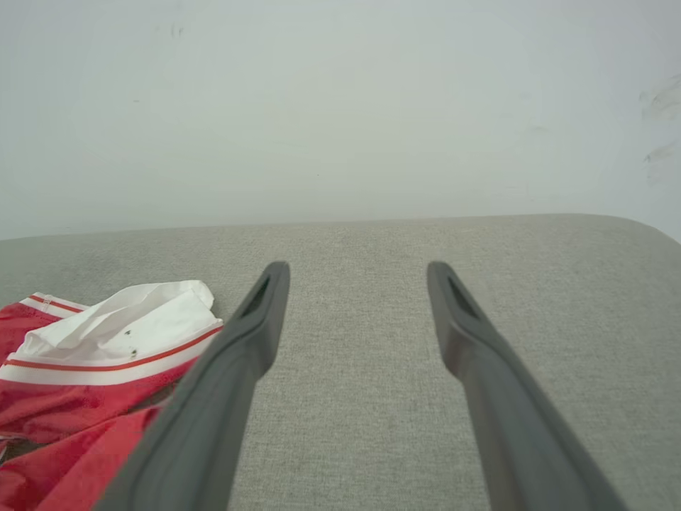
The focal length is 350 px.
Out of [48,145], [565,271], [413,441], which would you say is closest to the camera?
[413,441]

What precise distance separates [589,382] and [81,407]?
35.6cm

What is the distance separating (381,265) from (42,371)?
11.38 inches

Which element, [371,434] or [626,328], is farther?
[626,328]

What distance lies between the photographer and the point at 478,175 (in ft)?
1.914

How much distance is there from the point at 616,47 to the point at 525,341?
0.484 meters

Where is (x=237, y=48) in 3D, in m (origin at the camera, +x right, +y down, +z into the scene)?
(-0.155, -0.310, 0.513)

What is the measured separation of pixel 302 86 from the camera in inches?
20.98

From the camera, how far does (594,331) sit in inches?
10.65

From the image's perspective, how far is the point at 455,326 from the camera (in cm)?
8.3

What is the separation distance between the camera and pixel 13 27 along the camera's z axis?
522 millimetres

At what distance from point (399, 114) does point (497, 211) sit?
0.252m

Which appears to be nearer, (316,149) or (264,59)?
(264,59)

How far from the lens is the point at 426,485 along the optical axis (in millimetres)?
196

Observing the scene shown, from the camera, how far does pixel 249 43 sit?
508 millimetres

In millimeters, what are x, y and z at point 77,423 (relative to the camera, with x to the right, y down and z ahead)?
(-176, 113, 231)

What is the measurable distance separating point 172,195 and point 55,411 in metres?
0.497

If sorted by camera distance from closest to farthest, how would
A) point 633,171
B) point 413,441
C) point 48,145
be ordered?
point 413,441 → point 633,171 → point 48,145

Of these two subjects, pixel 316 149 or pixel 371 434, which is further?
pixel 316 149

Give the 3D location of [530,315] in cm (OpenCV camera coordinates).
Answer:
(16.4, 5.1, 29.0)

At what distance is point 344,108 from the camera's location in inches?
21.48

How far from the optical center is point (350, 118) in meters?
0.552

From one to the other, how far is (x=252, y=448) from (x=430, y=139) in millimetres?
502
